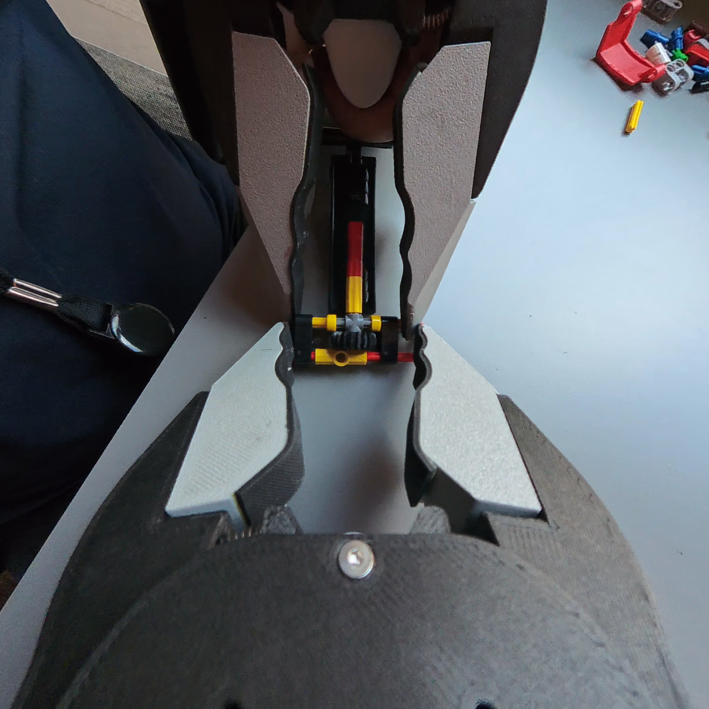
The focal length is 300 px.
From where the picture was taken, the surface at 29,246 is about 0.132 meters away.
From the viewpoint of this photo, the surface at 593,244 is 0.170 meters away.
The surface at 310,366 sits 0.150 meters from the camera.
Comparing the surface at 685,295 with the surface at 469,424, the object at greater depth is the surface at 685,295.
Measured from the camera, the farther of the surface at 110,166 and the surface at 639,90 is the surface at 639,90.
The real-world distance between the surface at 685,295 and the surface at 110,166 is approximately 0.326 meters.
